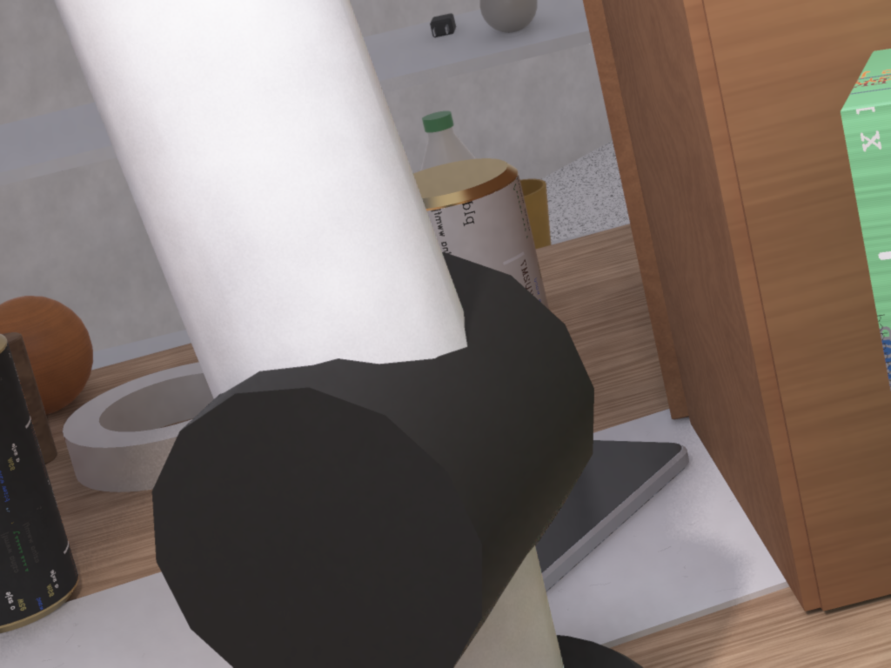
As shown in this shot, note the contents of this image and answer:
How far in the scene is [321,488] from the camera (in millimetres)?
669

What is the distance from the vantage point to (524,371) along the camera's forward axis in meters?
0.716

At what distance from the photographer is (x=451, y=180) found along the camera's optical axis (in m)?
1.079

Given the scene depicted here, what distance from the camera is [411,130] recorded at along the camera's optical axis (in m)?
4.644

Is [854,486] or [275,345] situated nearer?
[275,345]

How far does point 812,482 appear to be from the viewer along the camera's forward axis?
0.832 m

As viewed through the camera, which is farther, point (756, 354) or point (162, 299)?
point (162, 299)

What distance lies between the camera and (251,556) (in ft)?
2.253

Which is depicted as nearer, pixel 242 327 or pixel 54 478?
pixel 242 327

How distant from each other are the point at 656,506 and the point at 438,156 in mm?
1364

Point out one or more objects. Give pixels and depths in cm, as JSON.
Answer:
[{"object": "ball", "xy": [51, 346], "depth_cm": 125.7}]

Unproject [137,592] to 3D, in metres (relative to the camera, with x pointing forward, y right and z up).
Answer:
(1.012, -0.134, -0.113)

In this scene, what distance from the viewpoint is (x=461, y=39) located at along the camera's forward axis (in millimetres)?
2311

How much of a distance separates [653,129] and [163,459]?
0.333m

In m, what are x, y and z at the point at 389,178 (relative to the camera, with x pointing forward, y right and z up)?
(0.684, -0.017, 0.046)

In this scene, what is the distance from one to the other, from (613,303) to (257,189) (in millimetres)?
602

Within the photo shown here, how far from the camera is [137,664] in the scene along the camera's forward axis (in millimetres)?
940

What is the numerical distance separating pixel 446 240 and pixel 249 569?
1.286ft
